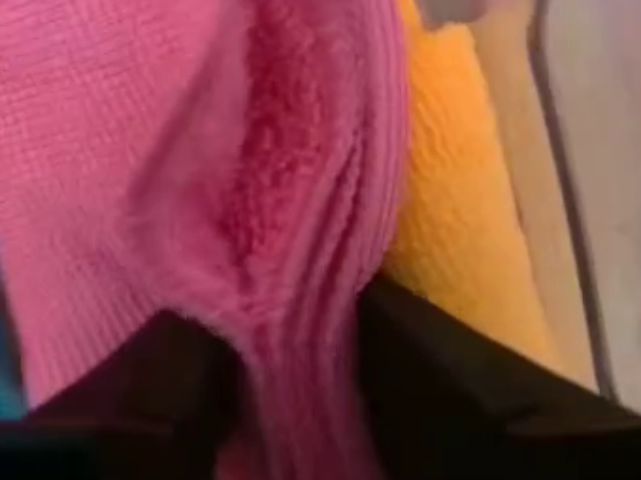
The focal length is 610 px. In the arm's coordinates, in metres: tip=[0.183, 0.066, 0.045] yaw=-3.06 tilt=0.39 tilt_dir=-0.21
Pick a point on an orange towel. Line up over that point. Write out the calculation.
Orange towel: at (459, 260)
Where the gripper would land: (303, 291)
Error right in the image ≈ 0.025 m
Error up in the image ≈ 0.011 m
Image right, in the arm's axes = (cos(yaw), sin(yaw)) = (cos(-3.06), sin(-3.06)) = (-0.997, -0.082)
Image up, in the arm's axes = (-sin(yaw), cos(yaw)) = (0.082, -0.997)
Move = error right × image right + error up × image up = 0.025 × (-0.997, -0.082) + 0.011 × (0.082, -0.997) = (-0.024, -0.013) m
New position = tip + move = (0.183, 0.066) + (-0.024, -0.013) = (0.159, 0.053) m
Distance to move = √((-0.024)² + (-0.013)²) = 0.027 m
Lined up before the move (within 0.02 m)? 0.027 ≥ 0.02, so no
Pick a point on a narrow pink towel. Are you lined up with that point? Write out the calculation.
Narrow pink towel: at (164, 21)
Where the gripper would land: (303, 291)
Error right in the image ≈ -0.017 m
Error up in the image ≈ 0.047 m
Image right, in the arm's axes = (cos(yaw), sin(yaw)) = (cos(-3.06), sin(-3.06)) = (-0.997, -0.082)
Image up, in the arm's axes = (-sin(yaw), cos(yaw)) = (0.082, -0.997)
Move = error right × image right + error up × image up = -0.017 × (-0.997, -0.082) + 0.047 × (0.082, -0.997) = (0.021, -0.045) m
New position = tip + move = (0.183, 0.066) + (0.021, -0.045) = (0.204, 0.021) m
Distance to move = √(0.021² + (-0.045)²) = 0.050 m
Lined up (within 0.02 m)? 0.050 ≥ 0.02, so no
